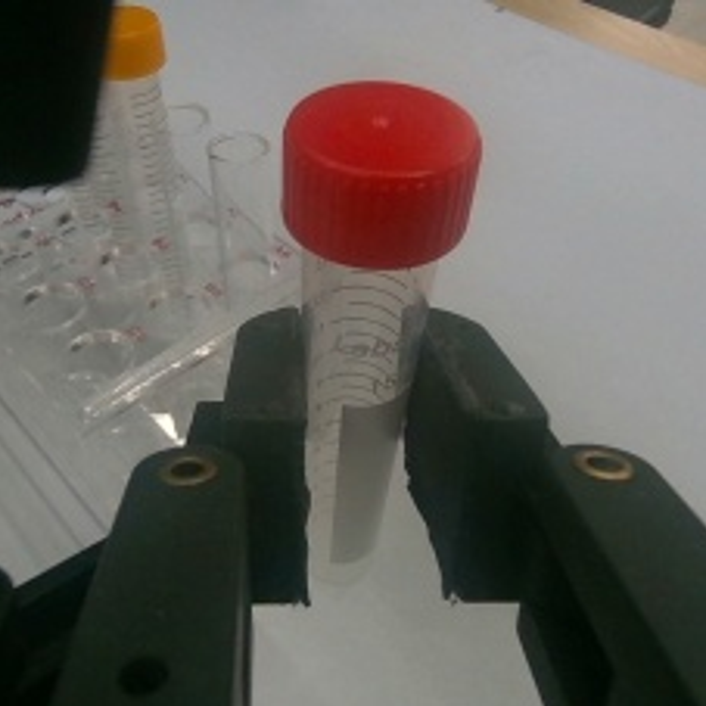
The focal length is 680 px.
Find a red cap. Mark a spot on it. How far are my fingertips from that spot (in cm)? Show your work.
Where the fingertips would meet: at (361, 413), depth ≈ 11.2 cm
Red cap: at (384, 141), depth ≈ 5.9 cm
Forward = object depth - fingertip depth = 5.9 - 11.2 = -5.3 cm
Right of the fingertips ≈ -0.2 cm
Down from the fingertips ≈ -2.7 cm
Total distance = √(forward² + right² + down²) = √((-5.3)² + (-0.2)² + (-2.7)²) = 6.0 cm
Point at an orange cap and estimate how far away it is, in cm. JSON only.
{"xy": [135, 54], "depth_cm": 16.8}
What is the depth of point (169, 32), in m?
0.430
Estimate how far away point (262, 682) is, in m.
0.185
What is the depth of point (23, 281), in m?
0.189
